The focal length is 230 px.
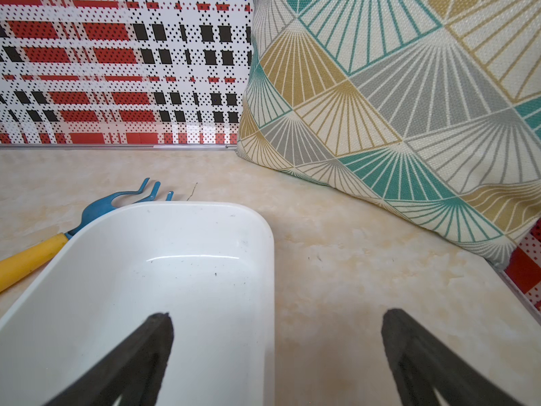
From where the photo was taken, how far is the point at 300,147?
29.7 cm

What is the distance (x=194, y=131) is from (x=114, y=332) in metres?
0.390

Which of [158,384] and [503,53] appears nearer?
[158,384]

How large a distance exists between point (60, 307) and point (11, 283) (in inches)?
4.44

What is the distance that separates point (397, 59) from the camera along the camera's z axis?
0.186 m

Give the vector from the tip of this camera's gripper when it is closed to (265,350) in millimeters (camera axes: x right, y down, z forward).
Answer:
(-5, 26, 31)

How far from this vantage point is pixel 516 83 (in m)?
0.160

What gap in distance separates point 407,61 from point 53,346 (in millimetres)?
332

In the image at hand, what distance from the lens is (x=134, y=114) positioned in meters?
0.470

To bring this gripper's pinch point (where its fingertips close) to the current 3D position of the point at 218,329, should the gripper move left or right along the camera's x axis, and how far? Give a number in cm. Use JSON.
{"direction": "left", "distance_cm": 4.6}

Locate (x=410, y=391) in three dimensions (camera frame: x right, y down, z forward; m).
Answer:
(0.049, 0.062, 0.080)

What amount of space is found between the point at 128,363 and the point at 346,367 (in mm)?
167

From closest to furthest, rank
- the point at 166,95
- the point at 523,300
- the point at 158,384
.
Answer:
the point at 158,384 → the point at 523,300 → the point at 166,95

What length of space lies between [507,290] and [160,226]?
360 millimetres

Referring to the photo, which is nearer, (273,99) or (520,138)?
(520,138)

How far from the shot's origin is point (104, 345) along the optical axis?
185 millimetres

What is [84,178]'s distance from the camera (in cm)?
36.6

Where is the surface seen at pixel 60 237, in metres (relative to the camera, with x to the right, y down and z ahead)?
(-0.225, 0.034, 0.246)

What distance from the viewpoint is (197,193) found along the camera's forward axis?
0.342 metres

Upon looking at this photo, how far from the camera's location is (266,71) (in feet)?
0.909

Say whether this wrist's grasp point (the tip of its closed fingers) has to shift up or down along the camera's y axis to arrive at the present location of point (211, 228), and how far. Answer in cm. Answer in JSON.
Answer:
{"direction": "up", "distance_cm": 2.5}

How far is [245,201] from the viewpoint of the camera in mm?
328

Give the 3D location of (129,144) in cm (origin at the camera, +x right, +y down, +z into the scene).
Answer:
(-30.9, -12.0, 50.2)

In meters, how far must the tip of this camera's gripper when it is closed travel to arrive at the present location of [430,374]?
0.054

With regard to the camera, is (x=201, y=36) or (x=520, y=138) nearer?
(x=520, y=138)

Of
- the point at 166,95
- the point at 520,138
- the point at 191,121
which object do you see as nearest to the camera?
the point at 520,138

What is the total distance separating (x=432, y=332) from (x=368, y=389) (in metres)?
0.081
